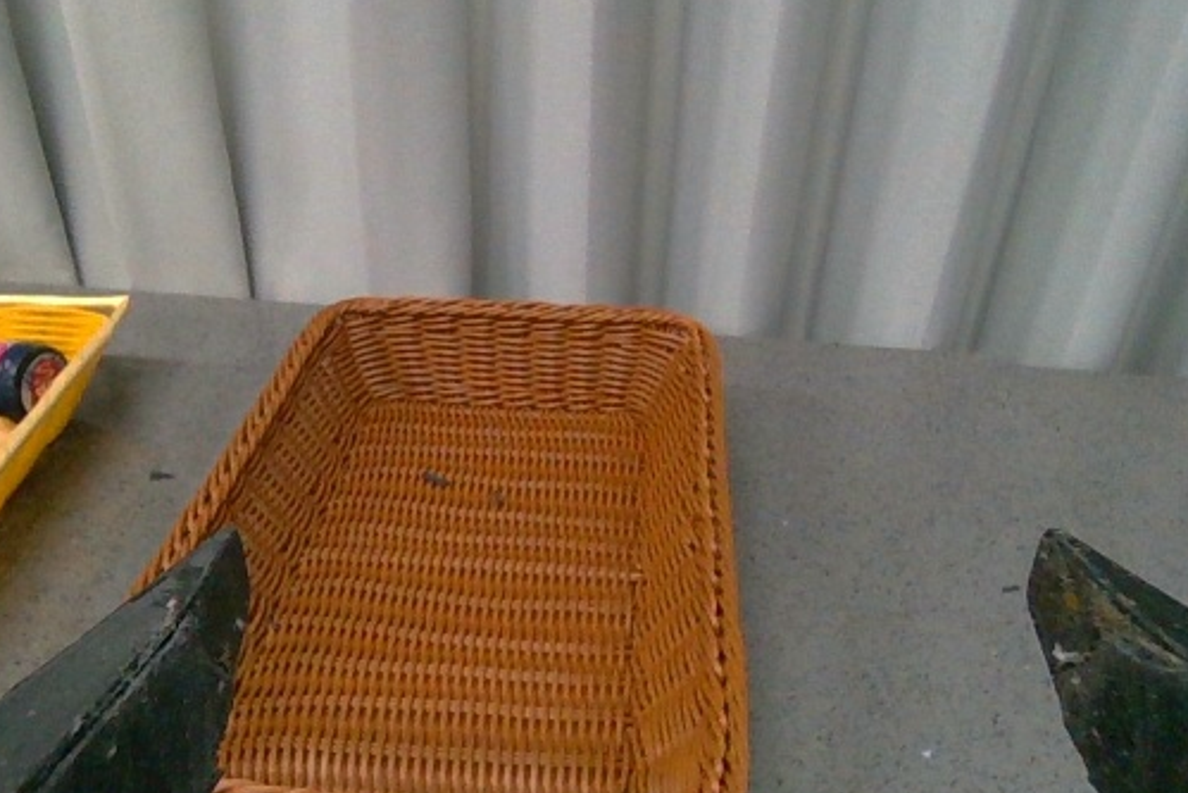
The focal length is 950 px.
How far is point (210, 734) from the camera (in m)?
0.09
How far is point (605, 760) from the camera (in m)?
0.38
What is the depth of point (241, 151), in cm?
69.9
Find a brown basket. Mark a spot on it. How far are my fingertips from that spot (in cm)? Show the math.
Where the fingertips would meet: pixel (615, 552), depth ≈ 10.0 cm
Brown basket: pixel (696, 710), depth ≈ 35.4 cm
Forward = object depth - fingertip depth = 35.4 - 10.0 = 25.4 cm
Right of the fingertips ≈ 5.0 cm
Down from the fingertips ≈ 11.6 cm
Straight-line distance = √(forward² + right² + down²) = √(25.4² + 5.0² + 11.6²) = 28.4 cm
